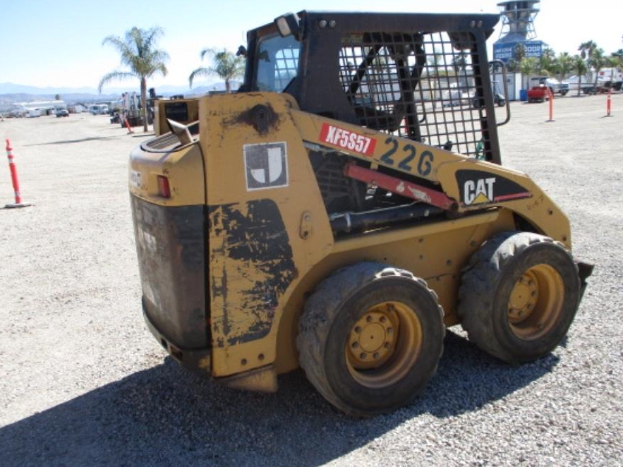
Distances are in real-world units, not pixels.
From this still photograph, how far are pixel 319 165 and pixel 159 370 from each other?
210 centimetres

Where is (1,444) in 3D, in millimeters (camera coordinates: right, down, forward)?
(-1922, 1307, 3880)

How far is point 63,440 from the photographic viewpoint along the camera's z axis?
387 cm

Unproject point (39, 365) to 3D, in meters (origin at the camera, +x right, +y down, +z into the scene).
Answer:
(-2.20, 1.07, 5.05)

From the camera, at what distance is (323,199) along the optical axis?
398 centimetres

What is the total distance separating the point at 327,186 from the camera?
403 cm

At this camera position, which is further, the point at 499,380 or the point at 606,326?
the point at 606,326

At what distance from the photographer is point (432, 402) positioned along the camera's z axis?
402 centimetres

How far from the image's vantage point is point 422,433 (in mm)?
3663

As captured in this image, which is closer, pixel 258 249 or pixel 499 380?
pixel 258 249

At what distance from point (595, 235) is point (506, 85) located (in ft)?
13.9

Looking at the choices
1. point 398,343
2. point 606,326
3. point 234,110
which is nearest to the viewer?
point 234,110

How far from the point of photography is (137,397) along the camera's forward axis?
172 inches

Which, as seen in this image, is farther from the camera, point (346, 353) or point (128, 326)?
point (128, 326)

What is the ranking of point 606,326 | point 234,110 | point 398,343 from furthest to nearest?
point 606,326, point 398,343, point 234,110

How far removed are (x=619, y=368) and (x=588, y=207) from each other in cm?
574

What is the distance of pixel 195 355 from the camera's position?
3.56 m

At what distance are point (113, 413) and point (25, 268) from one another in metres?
4.43

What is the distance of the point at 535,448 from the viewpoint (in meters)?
3.45

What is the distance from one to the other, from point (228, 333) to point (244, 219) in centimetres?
66

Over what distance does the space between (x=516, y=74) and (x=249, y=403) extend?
174 ft

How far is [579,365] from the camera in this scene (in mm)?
4450

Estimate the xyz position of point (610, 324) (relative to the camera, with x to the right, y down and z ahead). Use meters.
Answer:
(2.53, 0.77, 5.13)
